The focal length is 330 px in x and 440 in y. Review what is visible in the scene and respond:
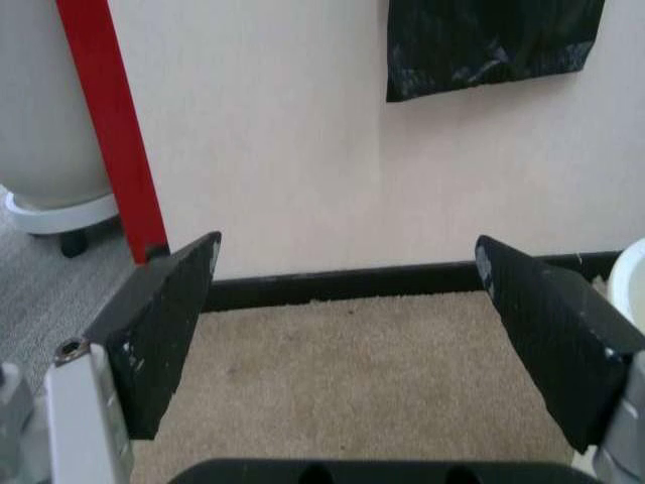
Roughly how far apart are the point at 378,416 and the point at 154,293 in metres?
0.450

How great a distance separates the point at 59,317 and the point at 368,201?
0.659m

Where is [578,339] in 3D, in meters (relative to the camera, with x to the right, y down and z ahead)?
(0.065, 0.018, 0.080)

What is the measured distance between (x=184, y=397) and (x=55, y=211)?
1.789 feet

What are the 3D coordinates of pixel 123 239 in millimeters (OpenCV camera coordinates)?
(-521, -8, 864)

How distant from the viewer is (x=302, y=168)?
55.2 centimetres

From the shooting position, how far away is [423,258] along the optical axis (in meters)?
0.623

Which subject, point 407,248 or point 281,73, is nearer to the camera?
point 281,73

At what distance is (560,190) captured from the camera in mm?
568

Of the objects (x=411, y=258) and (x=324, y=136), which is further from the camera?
(x=411, y=258)

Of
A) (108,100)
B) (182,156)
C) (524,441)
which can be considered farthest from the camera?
(108,100)

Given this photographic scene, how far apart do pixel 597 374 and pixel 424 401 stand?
452 mm

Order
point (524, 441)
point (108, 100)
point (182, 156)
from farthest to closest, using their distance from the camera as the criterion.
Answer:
1. point (108, 100)
2. point (182, 156)
3. point (524, 441)

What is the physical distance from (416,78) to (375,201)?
0.599 ft

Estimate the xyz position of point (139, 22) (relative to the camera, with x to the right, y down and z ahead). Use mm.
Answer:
(-259, -239, 466)

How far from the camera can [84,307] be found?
698 mm

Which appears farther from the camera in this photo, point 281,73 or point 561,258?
point 561,258

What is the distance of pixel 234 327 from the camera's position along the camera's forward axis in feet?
2.044

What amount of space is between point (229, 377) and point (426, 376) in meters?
0.324

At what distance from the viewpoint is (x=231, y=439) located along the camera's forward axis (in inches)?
18.38

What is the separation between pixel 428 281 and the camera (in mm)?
636

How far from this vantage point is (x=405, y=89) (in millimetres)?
433

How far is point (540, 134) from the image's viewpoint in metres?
0.531
